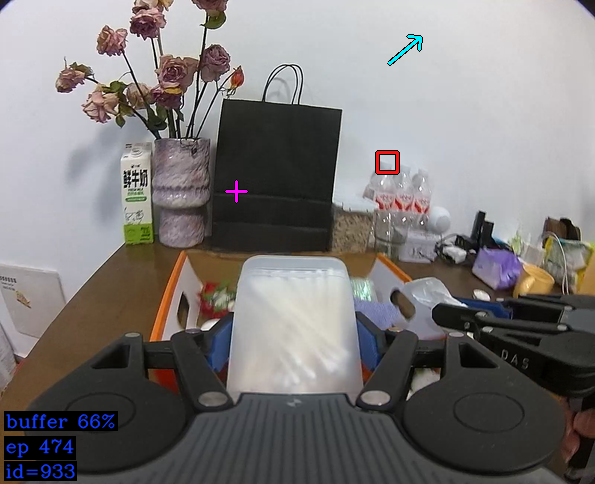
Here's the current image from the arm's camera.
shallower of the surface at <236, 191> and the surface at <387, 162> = surface at <236, 191>
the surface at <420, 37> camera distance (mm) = 563
